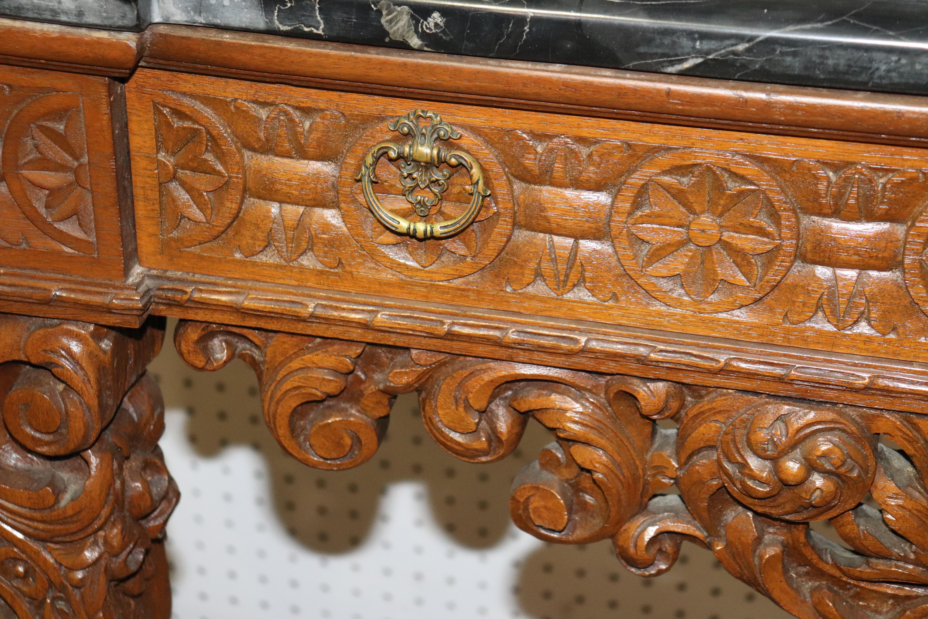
The estimated depth of the brass ring pull handle from the camera is 82.7 centimeters.
For the brass ring pull handle, the width is 6.9 centimeters.
The estimate for the length of the carved s-scroll at column 572, row 462 is 17.2 centimeters.
Measured across, the carved floral medallion at column 704, row 230 comes to 10.0 centimeters.
The 3D distance between the carved leaf motif at column 566, row 161 and the brass ring pull handle at column 423, row 175 comes to 7.8 centimeters.
The length of the carved leaf motif at column 566, row 161 is about 6.8 centimeters.
